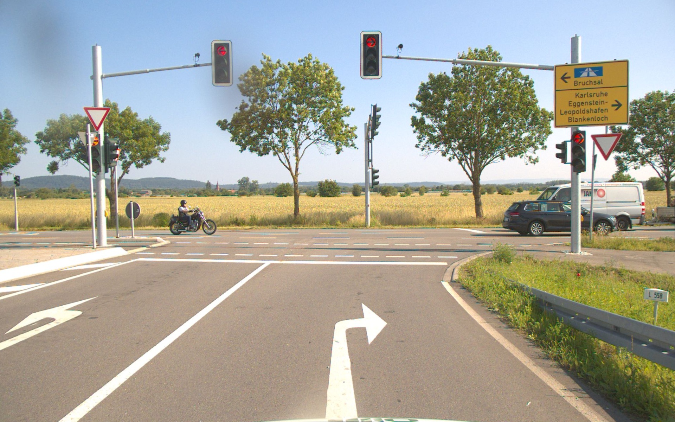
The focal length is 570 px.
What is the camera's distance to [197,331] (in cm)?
663

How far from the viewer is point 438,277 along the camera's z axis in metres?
11.3

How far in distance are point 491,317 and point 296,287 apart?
3653 mm

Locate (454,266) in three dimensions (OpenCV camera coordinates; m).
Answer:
(2.59, 1.30, 13.17)

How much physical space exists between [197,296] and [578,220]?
757 inches

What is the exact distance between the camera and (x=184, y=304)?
829 cm

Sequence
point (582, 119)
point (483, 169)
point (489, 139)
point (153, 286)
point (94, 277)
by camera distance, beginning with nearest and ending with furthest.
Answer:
point (153, 286) < point (94, 277) < point (582, 119) < point (483, 169) < point (489, 139)

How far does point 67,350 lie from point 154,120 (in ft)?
142

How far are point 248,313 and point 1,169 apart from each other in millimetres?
46297

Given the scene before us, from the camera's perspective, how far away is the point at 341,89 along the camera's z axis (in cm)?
4366

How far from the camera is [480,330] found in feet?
22.2

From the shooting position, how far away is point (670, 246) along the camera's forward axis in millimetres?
18501

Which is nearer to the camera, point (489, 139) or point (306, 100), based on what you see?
point (306, 100)

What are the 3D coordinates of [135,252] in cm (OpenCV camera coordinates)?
(-581, 120, 1592)

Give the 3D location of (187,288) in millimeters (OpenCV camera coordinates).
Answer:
(-2666, 1321, 9729)

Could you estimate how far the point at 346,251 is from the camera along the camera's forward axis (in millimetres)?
16770

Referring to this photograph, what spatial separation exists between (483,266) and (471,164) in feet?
113

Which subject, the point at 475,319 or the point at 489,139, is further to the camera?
the point at 489,139

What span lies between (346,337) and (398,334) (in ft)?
2.01

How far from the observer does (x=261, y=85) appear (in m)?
40.2

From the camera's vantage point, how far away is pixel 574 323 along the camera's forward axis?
669 cm

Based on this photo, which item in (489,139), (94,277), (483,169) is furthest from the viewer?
(489,139)

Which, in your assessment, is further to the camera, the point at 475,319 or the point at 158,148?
the point at 158,148
